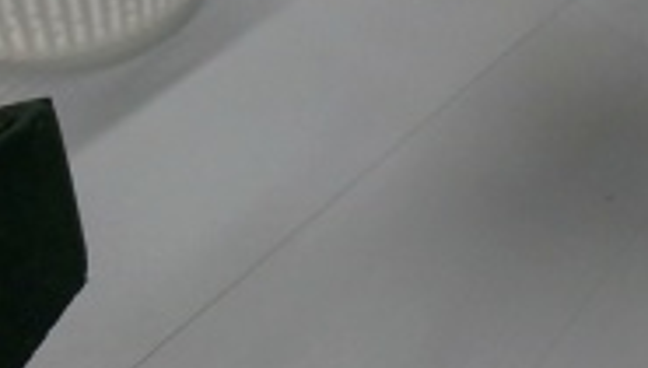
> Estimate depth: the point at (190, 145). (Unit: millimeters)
Estimated at 284 millimeters.
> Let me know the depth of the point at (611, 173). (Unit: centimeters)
Estimated at 30 centimeters.
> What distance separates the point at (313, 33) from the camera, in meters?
I'd say 0.33 meters.
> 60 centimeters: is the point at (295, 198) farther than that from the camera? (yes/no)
no
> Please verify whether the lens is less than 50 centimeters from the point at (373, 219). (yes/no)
yes
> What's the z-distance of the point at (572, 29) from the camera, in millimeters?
353 millimeters from the camera.
